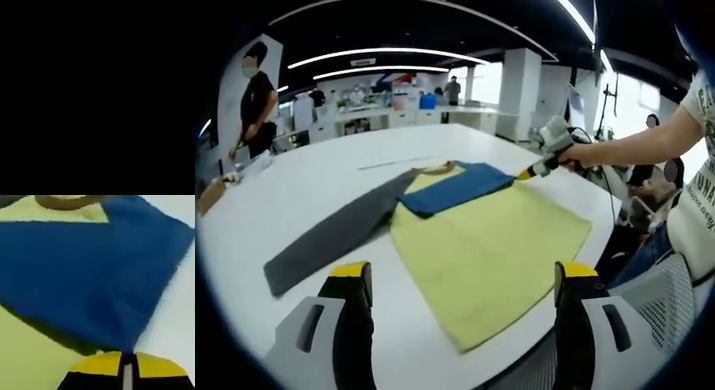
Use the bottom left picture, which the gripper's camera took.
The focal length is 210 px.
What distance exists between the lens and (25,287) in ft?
0.599

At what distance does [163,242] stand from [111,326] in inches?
3.67

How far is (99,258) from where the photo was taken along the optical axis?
0.185 meters

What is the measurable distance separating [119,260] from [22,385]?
4.97 inches

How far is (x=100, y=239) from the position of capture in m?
0.199

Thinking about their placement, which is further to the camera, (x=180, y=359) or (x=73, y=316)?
(x=73, y=316)

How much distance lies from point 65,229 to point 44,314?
0.320 ft

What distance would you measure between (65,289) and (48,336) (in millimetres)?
41

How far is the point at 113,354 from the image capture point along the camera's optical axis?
109 millimetres

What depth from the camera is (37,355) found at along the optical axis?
0.149m

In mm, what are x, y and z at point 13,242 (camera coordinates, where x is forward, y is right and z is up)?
(218, -92, 51)

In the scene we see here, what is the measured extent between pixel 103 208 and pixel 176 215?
81 mm

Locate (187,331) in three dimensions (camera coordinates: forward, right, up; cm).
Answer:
(13.8, 6.0, -2.9)

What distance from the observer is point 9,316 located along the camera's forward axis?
172mm

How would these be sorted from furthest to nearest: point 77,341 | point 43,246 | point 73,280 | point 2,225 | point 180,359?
point 2,225, point 43,246, point 73,280, point 77,341, point 180,359

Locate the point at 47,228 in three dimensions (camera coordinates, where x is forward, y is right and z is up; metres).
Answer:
(0.222, -0.056, 0.068)

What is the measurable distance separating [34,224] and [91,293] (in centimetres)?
12.2

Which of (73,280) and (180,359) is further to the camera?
(73,280)

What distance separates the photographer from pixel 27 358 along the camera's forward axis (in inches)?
5.87

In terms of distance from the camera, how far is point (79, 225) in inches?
8.51

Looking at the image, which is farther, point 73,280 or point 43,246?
point 43,246

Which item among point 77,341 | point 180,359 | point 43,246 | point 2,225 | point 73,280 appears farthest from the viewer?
point 2,225

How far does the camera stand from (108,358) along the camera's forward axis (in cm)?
10.5
